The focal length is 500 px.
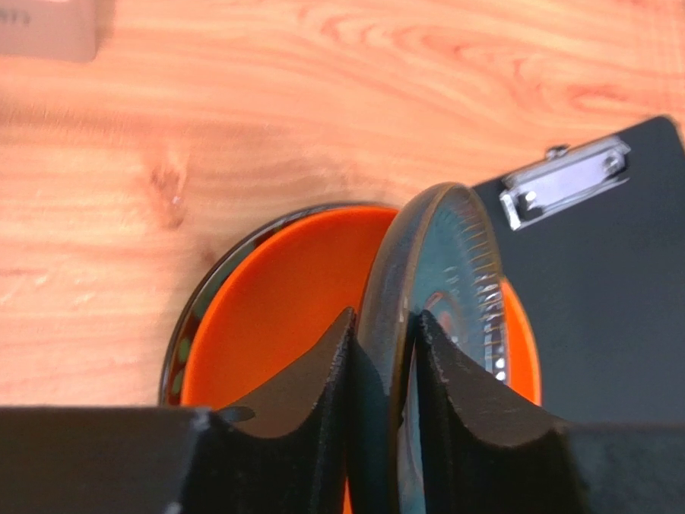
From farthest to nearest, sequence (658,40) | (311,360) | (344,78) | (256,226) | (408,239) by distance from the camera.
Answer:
(658,40) → (344,78) → (256,226) → (408,239) → (311,360)

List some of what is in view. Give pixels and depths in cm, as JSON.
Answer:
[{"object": "orange plate", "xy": [273, 325], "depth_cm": 19.5}]

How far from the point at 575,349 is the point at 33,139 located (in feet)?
0.884

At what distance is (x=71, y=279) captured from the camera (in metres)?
0.194

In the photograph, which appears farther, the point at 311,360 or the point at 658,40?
the point at 658,40

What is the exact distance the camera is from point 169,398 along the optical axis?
187 millimetres

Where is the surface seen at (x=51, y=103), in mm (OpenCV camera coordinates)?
(-112, -60, 202)

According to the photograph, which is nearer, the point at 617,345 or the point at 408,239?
the point at 408,239

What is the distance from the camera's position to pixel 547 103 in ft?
0.928

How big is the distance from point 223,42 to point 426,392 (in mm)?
188

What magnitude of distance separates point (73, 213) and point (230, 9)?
4.50 inches

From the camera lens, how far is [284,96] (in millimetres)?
232

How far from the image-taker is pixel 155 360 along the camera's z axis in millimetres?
198

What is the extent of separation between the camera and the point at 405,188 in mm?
244

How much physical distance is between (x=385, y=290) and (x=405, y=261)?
0.010 metres

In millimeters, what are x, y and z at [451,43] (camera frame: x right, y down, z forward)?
(61, -118, 268)

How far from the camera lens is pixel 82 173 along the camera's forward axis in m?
0.201

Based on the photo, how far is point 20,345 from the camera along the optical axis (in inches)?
7.30
